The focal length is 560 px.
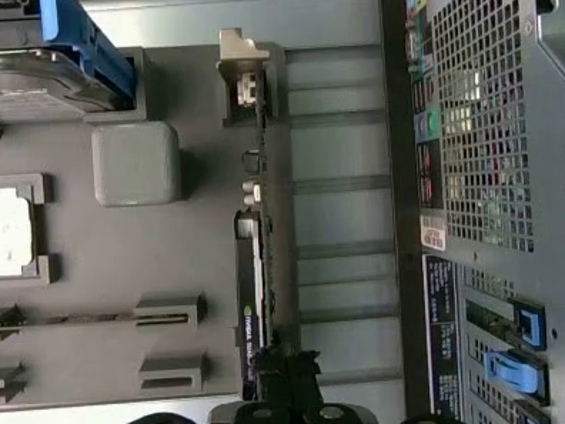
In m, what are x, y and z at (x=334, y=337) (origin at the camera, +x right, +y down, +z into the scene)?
(0.032, 0.077, 0.347)

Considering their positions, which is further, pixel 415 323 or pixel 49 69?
pixel 415 323

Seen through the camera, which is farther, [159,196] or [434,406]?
[434,406]

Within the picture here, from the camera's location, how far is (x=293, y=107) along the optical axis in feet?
1.115

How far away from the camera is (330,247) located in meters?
0.344

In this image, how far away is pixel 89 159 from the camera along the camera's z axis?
0.327 m

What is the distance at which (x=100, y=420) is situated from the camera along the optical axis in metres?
0.340

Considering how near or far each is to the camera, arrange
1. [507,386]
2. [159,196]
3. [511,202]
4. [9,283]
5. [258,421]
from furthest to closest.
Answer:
[9,283], [507,386], [511,202], [159,196], [258,421]

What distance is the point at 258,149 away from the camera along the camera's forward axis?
257 millimetres

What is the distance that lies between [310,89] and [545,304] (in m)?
0.190

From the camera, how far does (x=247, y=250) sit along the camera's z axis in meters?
0.261

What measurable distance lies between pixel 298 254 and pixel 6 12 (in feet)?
0.702

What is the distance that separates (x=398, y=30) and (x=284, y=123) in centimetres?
8.4

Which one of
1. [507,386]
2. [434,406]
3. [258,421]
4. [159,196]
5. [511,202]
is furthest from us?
[434,406]

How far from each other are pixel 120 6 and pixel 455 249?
0.235 m

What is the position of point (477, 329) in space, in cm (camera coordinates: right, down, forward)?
(10.5, 6.3, 31.0)

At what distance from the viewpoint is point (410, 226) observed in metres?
0.331

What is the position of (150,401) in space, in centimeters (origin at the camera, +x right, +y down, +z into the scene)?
(-8.1, 11.6, 33.9)

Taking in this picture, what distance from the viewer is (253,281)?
26.1 cm

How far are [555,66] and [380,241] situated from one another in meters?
0.177

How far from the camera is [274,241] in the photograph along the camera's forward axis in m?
0.338

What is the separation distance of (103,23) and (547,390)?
11.64 inches

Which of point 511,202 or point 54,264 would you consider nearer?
point 511,202
